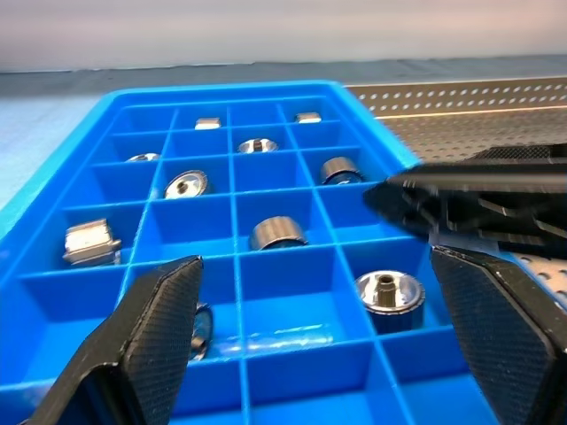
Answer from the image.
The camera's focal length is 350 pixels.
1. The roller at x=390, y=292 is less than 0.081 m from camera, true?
no
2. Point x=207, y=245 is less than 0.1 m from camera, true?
no
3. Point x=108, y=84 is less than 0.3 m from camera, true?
no
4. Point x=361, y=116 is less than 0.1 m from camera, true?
no
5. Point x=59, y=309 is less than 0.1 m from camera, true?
no
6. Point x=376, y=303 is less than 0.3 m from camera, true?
yes
